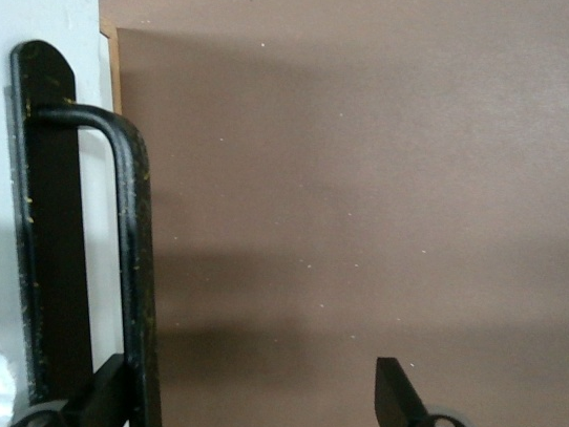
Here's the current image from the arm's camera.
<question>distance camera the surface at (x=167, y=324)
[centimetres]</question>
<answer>Approximately 29.9 cm</answer>
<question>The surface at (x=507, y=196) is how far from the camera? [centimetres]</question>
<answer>Approximately 26.7 cm</answer>
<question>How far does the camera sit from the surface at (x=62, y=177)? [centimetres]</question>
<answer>Approximately 16.0 cm</answer>
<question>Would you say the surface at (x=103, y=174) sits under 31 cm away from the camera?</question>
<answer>Yep</answer>
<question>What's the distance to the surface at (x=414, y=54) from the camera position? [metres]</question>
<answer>Approximately 0.269 m</answer>
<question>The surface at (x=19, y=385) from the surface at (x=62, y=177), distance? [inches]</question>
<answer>Approximately 3.1 in</answer>
